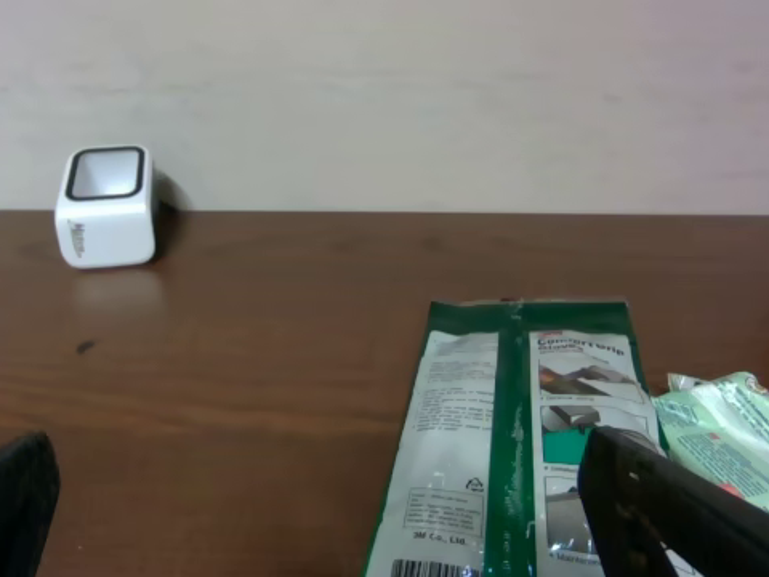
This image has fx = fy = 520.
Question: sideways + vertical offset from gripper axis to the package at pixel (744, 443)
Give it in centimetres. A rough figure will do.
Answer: Right: 23cm; down: 12cm

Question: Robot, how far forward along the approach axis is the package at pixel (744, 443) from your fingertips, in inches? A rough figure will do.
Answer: 6in

